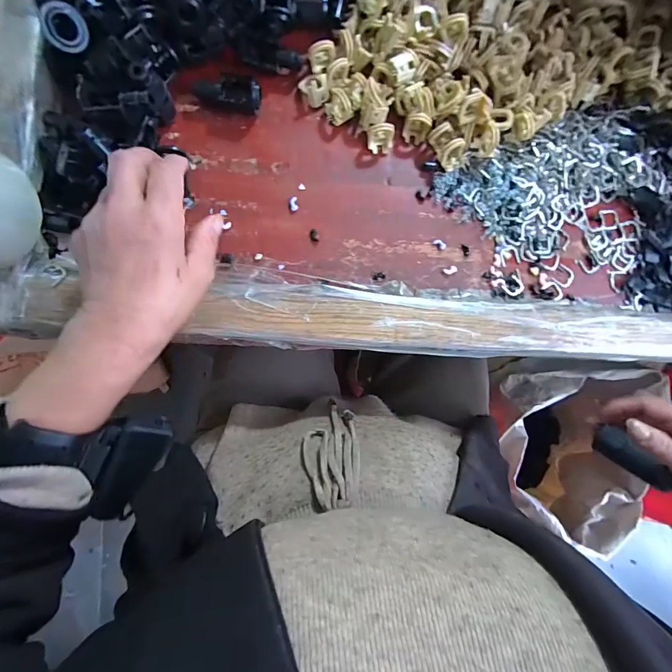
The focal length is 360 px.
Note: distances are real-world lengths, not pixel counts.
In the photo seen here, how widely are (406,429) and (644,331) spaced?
23.7 cm

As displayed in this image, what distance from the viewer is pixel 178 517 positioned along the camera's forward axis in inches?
10.87

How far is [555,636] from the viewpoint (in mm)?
140

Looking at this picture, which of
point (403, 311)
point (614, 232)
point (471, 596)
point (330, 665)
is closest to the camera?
point (330, 665)

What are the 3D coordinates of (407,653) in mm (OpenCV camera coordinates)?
(26, 114, 130)

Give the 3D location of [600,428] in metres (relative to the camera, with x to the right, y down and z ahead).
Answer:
(0.259, 0.090, 0.354)

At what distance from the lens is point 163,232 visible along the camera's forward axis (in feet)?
0.673

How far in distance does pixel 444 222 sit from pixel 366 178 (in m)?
0.082

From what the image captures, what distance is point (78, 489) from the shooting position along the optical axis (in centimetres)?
20.5

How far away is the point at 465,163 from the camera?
32.9 cm

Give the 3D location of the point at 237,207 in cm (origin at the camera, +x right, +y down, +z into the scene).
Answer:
(-8.5, -11.1, 31.1)

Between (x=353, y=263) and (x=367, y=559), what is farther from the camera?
(x=353, y=263)

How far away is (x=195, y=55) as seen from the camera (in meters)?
0.295

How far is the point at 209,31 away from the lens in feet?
0.947

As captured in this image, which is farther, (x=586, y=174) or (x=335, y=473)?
(x=586, y=174)

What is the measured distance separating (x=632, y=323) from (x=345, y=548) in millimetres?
338

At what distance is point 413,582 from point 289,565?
0.052 metres

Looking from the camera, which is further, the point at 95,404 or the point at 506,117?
the point at 506,117

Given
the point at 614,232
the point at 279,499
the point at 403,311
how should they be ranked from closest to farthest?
the point at 279,499, the point at 403,311, the point at 614,232

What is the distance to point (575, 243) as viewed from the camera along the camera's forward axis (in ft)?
1.132

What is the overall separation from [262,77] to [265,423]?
320mm

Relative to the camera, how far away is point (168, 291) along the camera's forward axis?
0.212m

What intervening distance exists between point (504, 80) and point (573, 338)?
9.31 inches
